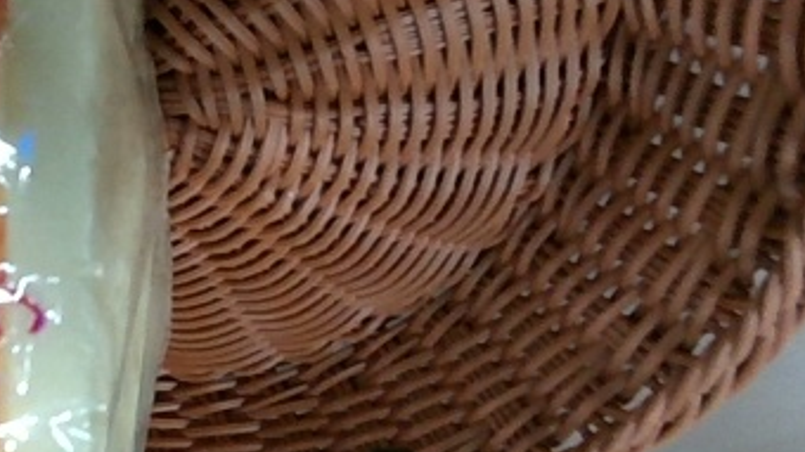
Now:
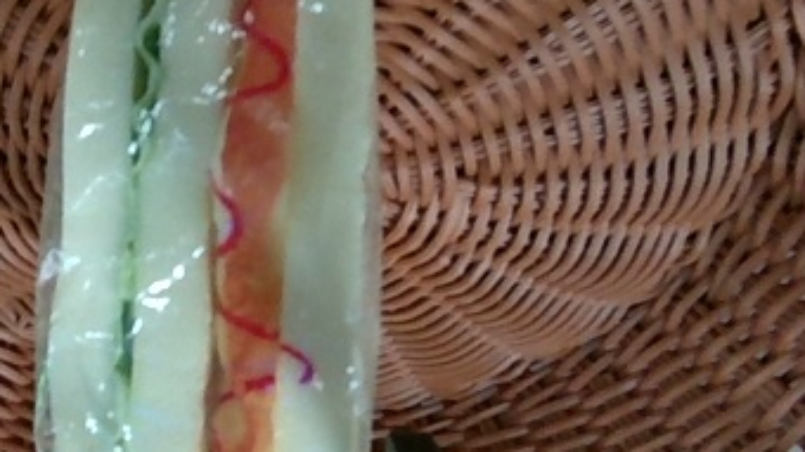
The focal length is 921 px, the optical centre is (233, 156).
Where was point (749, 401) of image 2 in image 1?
[598, 343]
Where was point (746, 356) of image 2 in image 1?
[594, 295]
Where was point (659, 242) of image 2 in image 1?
[499, 175]
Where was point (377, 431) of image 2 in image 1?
[230, 400]
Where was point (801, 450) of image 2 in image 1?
[650, 391]
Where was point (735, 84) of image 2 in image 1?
out of view
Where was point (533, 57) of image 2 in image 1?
out of view
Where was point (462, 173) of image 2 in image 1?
[273, 96]
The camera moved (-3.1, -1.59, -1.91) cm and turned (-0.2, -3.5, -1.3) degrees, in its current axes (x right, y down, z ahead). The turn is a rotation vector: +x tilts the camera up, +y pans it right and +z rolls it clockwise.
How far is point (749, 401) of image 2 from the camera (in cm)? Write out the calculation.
Same point in image 1: (598, 343)
Lens distortion: small
With the camera's turn undone = (598, 343) rotated by (0.2, 3.5, 1.3) degrees = (660, 354)
Parallax in x = 660 - 749 = -89 px
Pixels from centre = 660 - 233 = 427 px
Depth = (focal length · move right - pixels from centre · move ahead) / parallax = (921 · (-3.1) - 427 · (-1.91)) / (-89) = (-2855.1 - (-815.57)) / (-89) = -2039.53 / (-89) = 22.9 cm
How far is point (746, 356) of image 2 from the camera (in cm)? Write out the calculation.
Same point in image 1: (594, 295)
Lens distortion: small
With the camera's turn undone = (594, 295) rotated by (0.2, 3.5, 1.3) degrees = (657, 304)
Parallax in x = 657 - 746 = -89 px
Pixels from centre = 657 - 233 = 424 px
Depth = (focal length · move right - pixels from centre · move ahead) / parallax = (921 · (-3.1) - 424 · (-1.91)) / (-89) = (-2855.1 - (-809.84)) / (-89) = -2045.26 / (-89) = 23.0 cm
